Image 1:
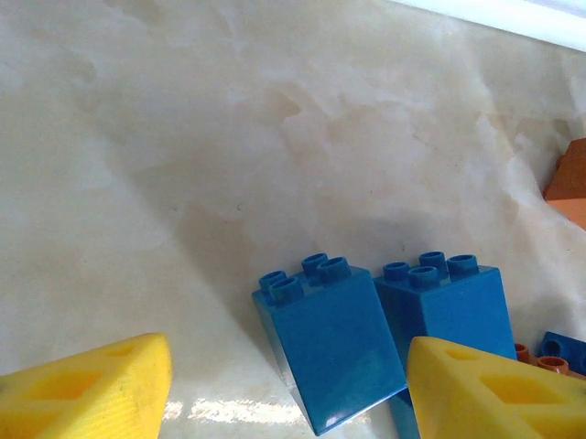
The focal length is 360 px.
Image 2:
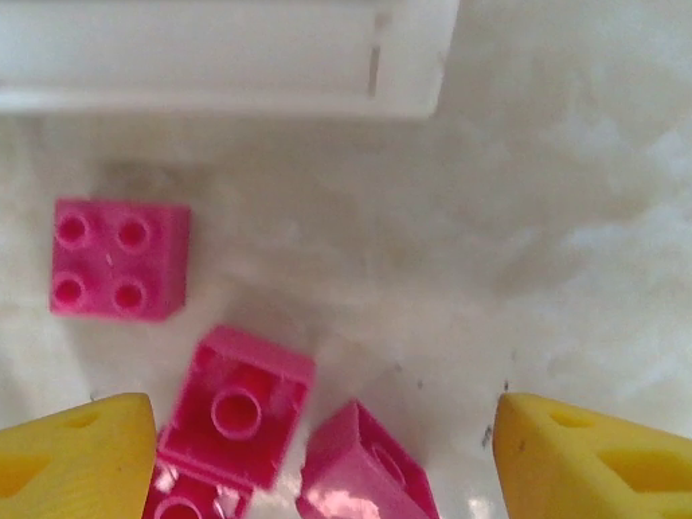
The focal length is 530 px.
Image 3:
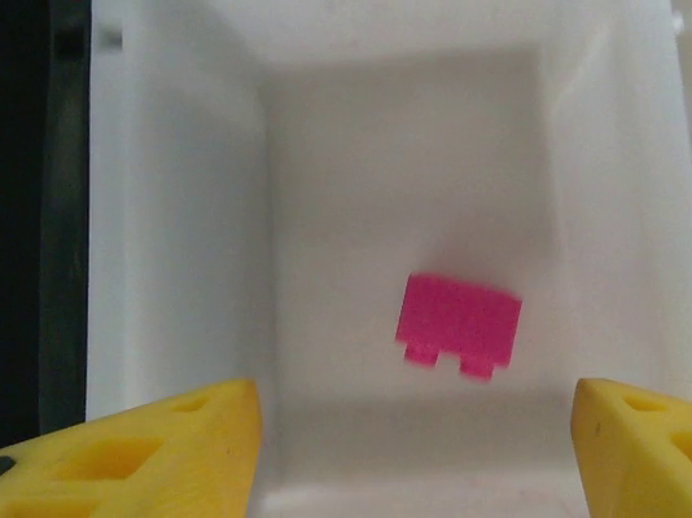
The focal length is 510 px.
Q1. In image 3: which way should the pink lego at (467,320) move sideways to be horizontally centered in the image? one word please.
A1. left

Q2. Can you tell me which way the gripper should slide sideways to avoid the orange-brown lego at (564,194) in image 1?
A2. left

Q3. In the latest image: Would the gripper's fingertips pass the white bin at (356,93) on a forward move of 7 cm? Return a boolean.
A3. false

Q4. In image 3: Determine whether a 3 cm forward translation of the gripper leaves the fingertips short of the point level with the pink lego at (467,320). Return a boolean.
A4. true

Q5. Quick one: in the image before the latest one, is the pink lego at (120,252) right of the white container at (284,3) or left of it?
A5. left

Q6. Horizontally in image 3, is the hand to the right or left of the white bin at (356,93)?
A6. right

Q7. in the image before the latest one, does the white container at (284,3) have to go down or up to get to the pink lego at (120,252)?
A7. down

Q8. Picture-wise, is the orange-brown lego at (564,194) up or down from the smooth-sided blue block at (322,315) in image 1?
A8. up

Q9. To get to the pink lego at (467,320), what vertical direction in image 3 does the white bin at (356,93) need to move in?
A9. down

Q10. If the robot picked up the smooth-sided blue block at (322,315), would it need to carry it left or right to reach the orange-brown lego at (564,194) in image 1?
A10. right

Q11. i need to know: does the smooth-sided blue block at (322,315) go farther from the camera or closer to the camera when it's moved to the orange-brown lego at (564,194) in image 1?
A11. farther

